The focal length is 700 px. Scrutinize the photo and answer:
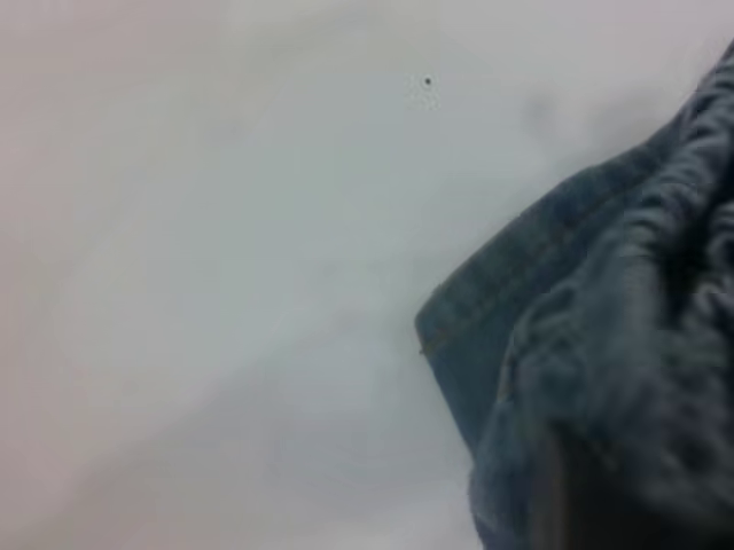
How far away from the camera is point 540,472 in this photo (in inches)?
4.01

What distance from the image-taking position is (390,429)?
0.884 feet

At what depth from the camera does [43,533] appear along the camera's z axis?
0.318 meters

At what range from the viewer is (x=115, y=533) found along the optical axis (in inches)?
11.92
